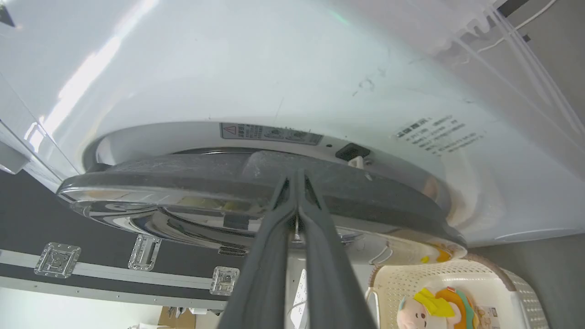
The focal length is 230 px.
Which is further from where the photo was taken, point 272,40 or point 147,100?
point 147,100

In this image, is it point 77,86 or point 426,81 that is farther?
point 77,86

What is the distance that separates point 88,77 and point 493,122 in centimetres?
20.8

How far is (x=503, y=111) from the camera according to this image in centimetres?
10.7

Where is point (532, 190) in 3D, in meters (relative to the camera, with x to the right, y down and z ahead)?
(0.206, 0.025, 0.179)

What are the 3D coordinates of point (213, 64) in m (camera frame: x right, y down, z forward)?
(-0.033, -0.042, 0.096)

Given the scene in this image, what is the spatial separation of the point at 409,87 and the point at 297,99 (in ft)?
0.167

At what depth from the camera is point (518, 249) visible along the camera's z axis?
40.2cm

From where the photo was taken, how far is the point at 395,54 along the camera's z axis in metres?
0.084

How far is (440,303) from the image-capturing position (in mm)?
426

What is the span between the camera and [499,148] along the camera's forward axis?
130 millimetres

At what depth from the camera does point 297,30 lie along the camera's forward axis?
80 mm

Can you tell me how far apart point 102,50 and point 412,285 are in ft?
2.213

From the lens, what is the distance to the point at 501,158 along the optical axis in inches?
5.49

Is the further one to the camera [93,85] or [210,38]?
[93,85]

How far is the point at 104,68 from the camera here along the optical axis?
0.103m

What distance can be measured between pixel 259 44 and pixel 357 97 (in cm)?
5.0

